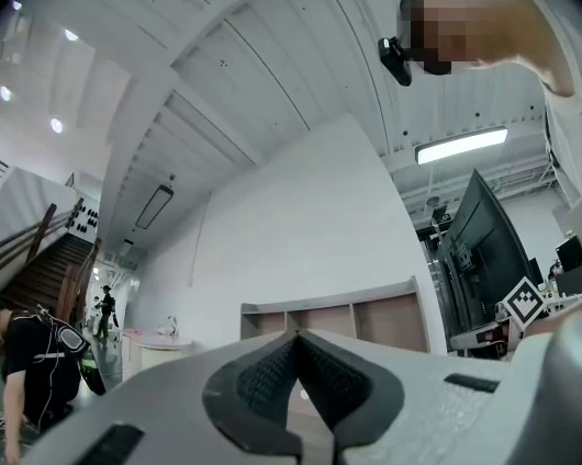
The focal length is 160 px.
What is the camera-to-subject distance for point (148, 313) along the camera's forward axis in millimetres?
2058

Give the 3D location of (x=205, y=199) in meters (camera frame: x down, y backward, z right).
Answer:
(-0.506, -2.272, -1.236)

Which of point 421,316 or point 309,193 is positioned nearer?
point 421,316

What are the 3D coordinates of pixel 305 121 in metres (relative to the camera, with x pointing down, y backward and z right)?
(-1.108, -1.500, 0.142)

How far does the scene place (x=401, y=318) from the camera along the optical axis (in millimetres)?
564

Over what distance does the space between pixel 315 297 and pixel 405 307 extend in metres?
0.432

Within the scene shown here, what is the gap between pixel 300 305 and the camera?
727mm

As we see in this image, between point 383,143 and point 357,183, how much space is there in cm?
121.0

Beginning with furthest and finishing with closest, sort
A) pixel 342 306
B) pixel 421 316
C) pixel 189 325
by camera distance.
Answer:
1. pixel 189 325
2. pixel 342 306
3. pixel 421 316

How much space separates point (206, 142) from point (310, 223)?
4.970 ft

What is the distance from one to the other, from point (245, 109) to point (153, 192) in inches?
71.93

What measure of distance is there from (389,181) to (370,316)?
753 mm

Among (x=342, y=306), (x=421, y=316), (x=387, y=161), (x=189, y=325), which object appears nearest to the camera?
(x=421, y=316)

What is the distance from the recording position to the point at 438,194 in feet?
6.772

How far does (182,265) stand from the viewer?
1.852 m

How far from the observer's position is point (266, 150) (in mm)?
1764

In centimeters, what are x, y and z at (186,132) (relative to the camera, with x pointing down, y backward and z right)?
(-108.5, -147.2, -109.7)

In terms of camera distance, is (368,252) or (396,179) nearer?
(368,252)

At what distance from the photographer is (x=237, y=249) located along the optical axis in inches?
52.98

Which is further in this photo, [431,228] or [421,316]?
[431,228]

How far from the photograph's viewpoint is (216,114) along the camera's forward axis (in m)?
1.193

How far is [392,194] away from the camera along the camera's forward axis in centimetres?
83.7

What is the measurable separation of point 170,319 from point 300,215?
191.4cm
